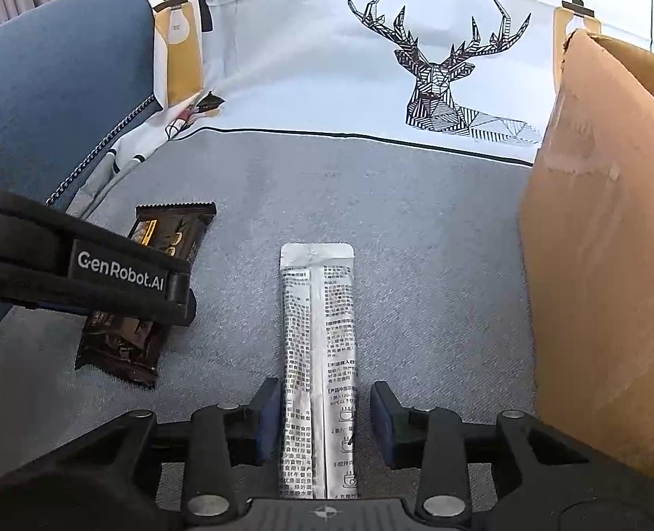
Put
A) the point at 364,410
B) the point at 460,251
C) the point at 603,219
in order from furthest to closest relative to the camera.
the point at 460,251 → the point at 364,410 → the point at 603,219

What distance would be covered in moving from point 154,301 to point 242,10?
0.403m

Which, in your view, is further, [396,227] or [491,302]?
[396,227]

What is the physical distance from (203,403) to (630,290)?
174 mm

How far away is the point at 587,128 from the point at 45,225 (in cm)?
18.9

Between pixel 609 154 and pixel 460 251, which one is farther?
pixel 460 251

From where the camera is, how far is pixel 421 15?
0.337 m

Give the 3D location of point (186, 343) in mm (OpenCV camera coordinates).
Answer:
(-70, 38, 189)

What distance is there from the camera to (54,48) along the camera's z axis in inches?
8.49

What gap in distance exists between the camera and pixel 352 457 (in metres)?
0.149

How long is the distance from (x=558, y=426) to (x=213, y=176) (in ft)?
0.865

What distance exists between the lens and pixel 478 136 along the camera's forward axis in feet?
1.003

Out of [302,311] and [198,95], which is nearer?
[302,311]

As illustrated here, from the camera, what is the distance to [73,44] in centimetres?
23.0

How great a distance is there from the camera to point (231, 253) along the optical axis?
0.228 meters

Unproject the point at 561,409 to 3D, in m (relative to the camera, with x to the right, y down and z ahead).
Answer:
(0.093, 0.055, 0.131)

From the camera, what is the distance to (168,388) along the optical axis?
0.173 meters

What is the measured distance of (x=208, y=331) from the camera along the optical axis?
7.61 inches

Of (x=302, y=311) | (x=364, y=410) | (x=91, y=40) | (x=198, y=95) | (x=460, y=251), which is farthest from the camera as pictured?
(x=198, y=95)

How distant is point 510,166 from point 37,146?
1.121 feet

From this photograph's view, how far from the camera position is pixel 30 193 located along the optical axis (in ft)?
0.706

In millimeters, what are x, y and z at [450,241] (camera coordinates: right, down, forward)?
(72, -15, 229)

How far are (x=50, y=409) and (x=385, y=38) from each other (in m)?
0.408
